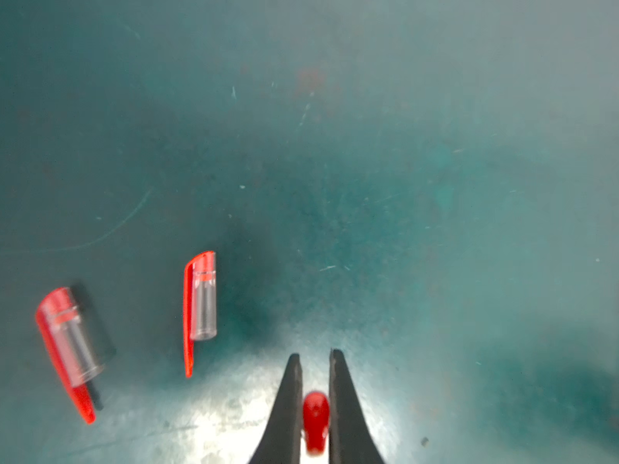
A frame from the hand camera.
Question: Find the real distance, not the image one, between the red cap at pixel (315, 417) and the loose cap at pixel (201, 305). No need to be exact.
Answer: Roughly 6 cm.

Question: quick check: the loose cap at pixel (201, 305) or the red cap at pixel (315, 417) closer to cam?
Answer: The red cap.

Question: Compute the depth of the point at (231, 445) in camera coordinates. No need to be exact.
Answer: Roughly 12 cm.

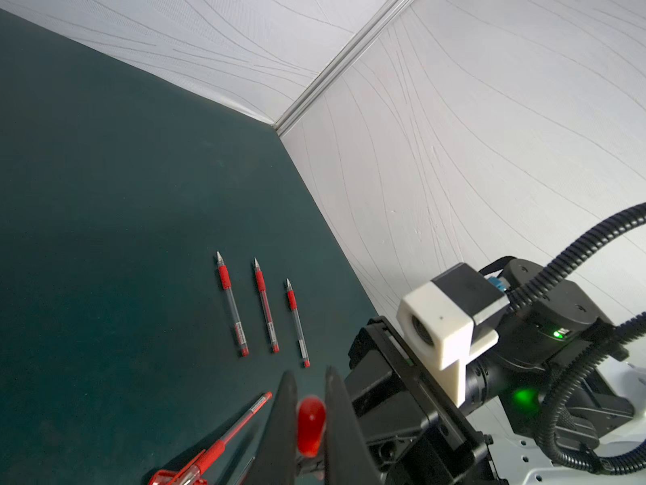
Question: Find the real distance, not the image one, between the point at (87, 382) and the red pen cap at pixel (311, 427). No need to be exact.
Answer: Roughly 22 cm.

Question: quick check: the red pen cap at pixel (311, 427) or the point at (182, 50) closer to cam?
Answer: The red pen cap at pixel (311, 427).

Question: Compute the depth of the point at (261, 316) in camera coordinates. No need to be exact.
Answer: Roughly 39 cm.

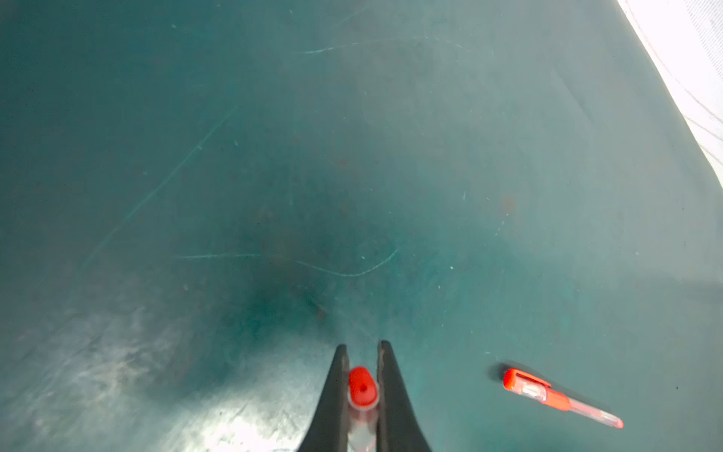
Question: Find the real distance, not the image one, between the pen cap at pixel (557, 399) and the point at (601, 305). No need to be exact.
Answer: Roughly 9 cm.

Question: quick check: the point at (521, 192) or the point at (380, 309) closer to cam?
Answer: The point at (380, 309).

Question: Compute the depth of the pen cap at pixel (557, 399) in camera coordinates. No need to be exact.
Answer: Roughly 19 cm.

